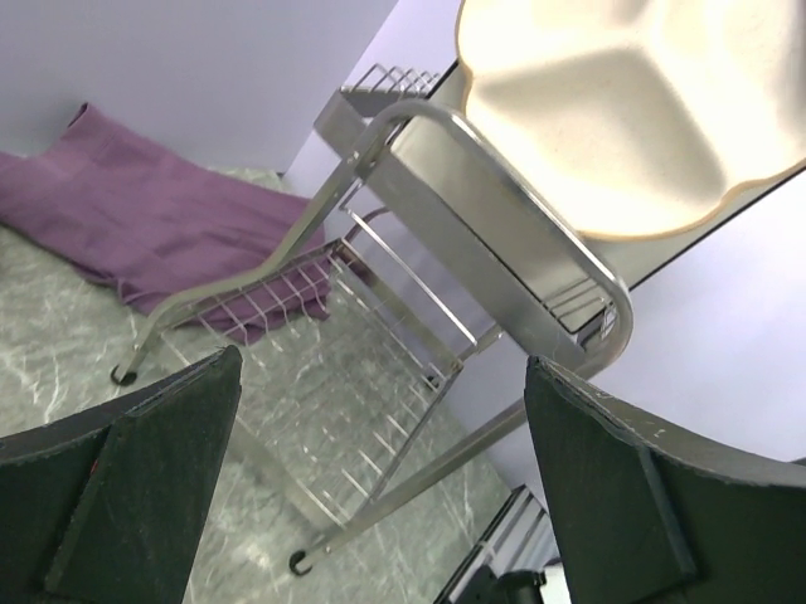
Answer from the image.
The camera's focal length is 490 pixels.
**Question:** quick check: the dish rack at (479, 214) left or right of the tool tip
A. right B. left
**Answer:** A

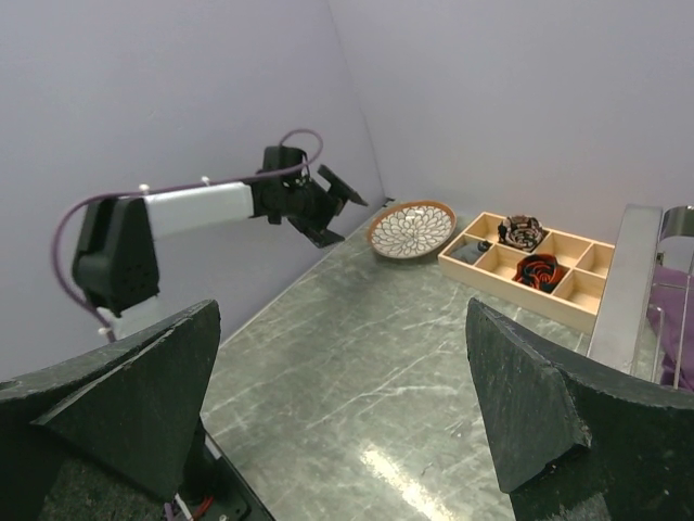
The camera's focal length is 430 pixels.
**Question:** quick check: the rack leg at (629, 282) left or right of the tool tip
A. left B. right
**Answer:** B

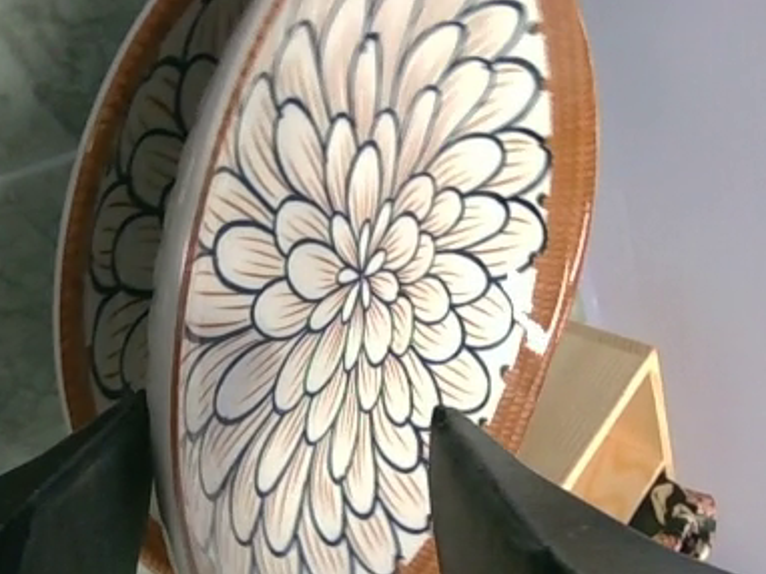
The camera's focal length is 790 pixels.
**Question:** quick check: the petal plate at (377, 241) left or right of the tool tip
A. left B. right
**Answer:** B

